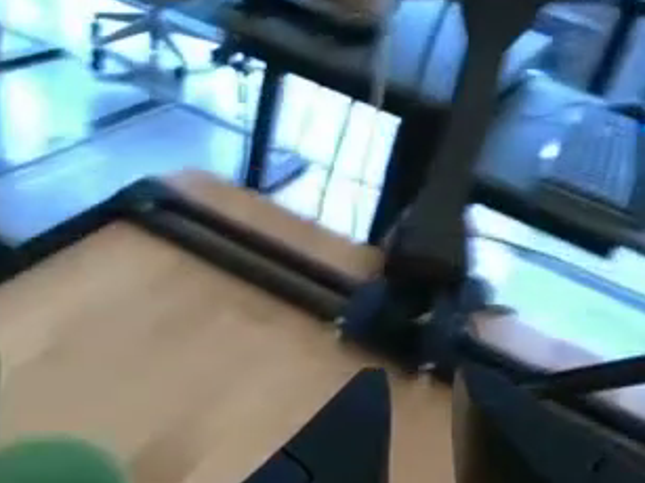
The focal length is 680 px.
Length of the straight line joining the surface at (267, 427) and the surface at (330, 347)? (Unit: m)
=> 0.149m
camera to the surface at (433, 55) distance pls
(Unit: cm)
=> 120.8cm
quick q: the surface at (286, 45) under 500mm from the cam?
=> No
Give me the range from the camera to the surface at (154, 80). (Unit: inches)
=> 140.2in
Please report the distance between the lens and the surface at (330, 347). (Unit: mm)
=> 764mm
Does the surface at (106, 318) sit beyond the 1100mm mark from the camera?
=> No
